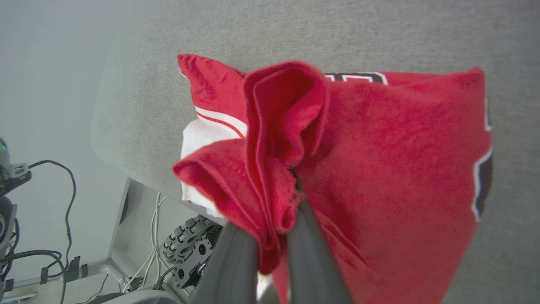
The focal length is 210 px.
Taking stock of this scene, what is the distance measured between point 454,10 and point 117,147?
0.505 meters

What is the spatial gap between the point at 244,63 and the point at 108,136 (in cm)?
36.8

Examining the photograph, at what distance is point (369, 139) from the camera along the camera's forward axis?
0.137 metres

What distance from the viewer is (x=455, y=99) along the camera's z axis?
11.4 cm

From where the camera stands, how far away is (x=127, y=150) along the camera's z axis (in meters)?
0.375

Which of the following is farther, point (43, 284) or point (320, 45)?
point (43, 284)

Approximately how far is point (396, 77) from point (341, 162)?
0.243 ft

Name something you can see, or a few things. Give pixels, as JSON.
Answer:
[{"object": "garment", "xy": [380, 147]}]

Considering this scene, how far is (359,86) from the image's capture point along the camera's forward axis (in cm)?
13.7

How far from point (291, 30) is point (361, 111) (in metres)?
0.124

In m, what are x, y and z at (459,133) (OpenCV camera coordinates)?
(0.109, -0.009, 0.114)

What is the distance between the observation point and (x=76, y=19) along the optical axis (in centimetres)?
67.7

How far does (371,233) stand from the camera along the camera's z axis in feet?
0.432

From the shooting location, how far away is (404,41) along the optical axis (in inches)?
5.98

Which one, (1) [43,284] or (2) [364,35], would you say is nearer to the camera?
(2) [364,35]

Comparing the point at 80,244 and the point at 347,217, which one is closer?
the point at 347,217

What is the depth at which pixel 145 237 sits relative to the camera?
3.003 feet

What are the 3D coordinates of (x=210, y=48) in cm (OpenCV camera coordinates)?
(-7.7, -13.3, 27.1)
